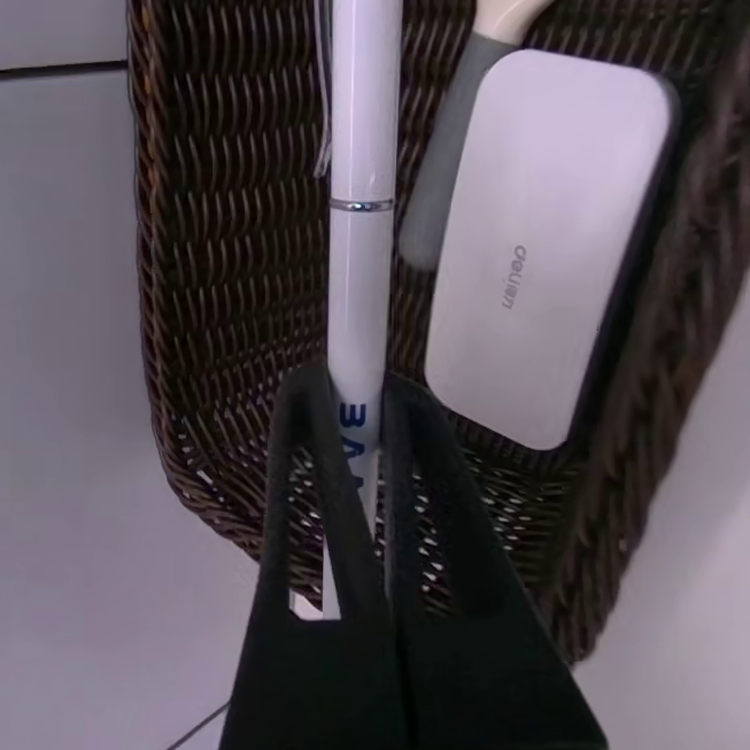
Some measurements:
Query: Edge to edge, how wide is the flat white case near (546, 252) in millimeters? Roughly is fine. Answer in JSON.
Result: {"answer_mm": 59}
Query: What depth does the camera see the peeler near (449, 161) at in millimeters? Roughly is fine. Answer in JSON.
Result: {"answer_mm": 251}
